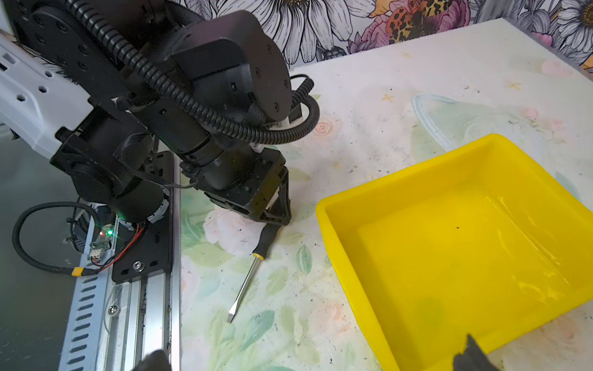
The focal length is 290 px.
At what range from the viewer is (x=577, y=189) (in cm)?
36.3

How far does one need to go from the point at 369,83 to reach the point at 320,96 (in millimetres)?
96

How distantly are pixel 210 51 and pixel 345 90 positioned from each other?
0.393 m

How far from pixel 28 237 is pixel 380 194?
0.485 metres

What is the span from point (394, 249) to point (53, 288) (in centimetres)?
42.4

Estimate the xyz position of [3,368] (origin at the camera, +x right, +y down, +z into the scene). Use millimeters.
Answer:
(-317, 185, 329)

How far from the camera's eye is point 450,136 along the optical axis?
0.445 m

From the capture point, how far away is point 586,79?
0.488m

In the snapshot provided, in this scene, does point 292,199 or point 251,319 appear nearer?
point 251,319

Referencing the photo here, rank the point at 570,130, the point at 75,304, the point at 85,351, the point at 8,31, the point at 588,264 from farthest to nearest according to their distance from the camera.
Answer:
the point at 570,130, the point at 75,304, the point at 85,351, the point at 588,264, the point at 8,31

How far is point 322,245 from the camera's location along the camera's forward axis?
1.191 feet

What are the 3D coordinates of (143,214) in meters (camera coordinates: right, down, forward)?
(-0.196, 0.036, 0.392)

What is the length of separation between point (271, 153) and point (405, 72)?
38.2 cm

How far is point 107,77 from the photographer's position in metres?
0.201

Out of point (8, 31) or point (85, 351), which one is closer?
point (8, 31)

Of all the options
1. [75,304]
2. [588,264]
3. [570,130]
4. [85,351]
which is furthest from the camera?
[570,130]

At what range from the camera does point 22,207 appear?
46.9 cm

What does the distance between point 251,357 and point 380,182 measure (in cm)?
21.9

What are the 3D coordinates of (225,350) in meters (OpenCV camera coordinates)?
(-0.074, 0.162, 0.307)

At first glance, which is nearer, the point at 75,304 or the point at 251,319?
the point at 251,319

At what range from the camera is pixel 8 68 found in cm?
26.7

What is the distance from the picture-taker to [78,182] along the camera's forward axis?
1.057ft

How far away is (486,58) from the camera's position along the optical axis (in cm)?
55.6
